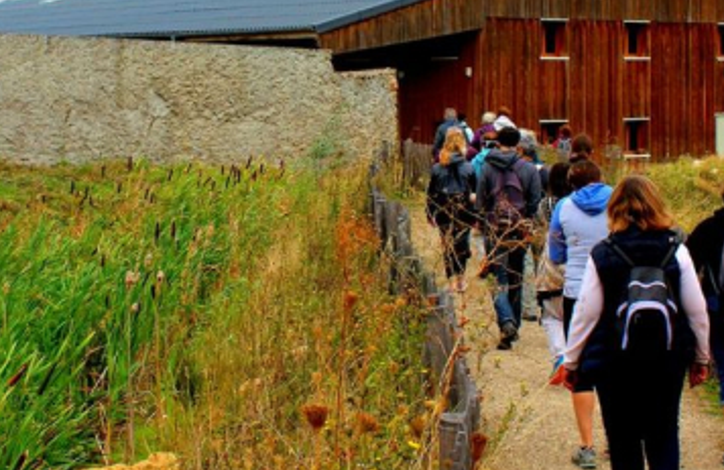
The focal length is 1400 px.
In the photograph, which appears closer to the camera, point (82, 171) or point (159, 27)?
point (82, 171)

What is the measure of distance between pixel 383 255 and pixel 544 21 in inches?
799

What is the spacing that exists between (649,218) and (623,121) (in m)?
25.5

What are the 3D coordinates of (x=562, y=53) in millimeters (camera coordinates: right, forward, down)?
(4231, 29850, -3837)

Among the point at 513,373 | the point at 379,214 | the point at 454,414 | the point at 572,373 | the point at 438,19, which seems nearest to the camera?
the point at 454,414

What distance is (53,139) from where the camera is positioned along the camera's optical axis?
53.2 ft

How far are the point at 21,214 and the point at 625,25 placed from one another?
2167cm

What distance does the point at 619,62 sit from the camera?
1225 inches

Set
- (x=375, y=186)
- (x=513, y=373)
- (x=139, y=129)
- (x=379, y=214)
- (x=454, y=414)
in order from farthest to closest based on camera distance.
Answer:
(x=139, y=129), (x=375, y=186), (x=379, y=214), (x=513, y=373), (x=454, y=414)

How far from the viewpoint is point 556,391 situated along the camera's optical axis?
9413 millimetres

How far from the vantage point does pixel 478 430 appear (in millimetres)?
5419

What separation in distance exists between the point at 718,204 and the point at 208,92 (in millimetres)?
6856

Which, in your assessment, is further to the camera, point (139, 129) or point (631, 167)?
point (631, 167)

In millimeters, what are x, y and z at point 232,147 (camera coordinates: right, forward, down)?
(-1684, 18189, -1140)

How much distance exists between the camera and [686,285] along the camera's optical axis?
6.44 m

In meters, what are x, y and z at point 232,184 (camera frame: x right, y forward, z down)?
(-1.21, 13.09, -0.48)

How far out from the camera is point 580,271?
7.84m

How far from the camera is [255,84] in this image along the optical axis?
18.5m

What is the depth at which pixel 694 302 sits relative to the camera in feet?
21.1

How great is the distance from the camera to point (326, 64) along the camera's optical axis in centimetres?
1971

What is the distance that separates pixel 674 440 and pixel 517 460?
149 cm

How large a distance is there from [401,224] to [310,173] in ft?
23.6

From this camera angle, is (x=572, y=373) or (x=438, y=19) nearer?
(x=572, y=373)
